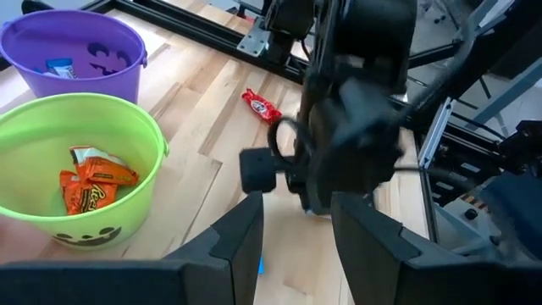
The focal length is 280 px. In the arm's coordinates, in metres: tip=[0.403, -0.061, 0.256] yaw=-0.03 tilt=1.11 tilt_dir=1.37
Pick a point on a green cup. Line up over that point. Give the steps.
Green cup: pixel (77, 170)
Spot straight below the gripper: below the image
Error right in the image ≈ -0.178 m
Error up in the image ≈ 0.139 m
Image right, in the arm's axes = (cos(yaw), sin(yaw)) = (cos(-0.03), sin(-0.03)) = (1.000, -0.030)
Image up, in the arm's axes = (-sin(yaw), cos(yaw)) = (0.030, 1.000)
Move = error right × image right + error up × image up = -0.178 × (1.000, -0.030) + 0.139 × (0.030, 1.000) = (-0.174, 0.144) m
Goal = tip + move = (0.403, -0.061) + (-0.174, 0.144) = (0.229, 0.083) m
Length of the move = √((-0.174)² + 0.144²) = 0.226 m
Lined up before the move (within 0.02 m)? 0.226 ≥ 0.02, so no
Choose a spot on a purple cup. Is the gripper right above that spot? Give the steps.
Purple cup: pixel (69, 51)
Spot straight below the gripper: below the image
Error right in the image ≈ -0.258 m
Error up in the image ≈ 0.312 m
Image right, in the arm's axes = (cos(yaw), sin(yaw)) = (cos(-0.03), sin(-0.03)) = (1.000, -0.030)
Image up, in the arm's axes = (-sin(yaw), cos(yaw)) = (0.030, 1.000)
Move = error right × image right + error up × image up = -0.258 × (1.000, -0.030) + 0.312 × (0.030, 1.000) = (-0.249, 0.320) m
Goal = tip + move = (0.403, -0.061) + (-0.249, 0.320) = (0.154, 0.259) m
Length of the move = √((-0.249)² + 0.320²) = 0.405 m
Lined up (within 0.02 m)? 0.405 ≥ 0.02, so no
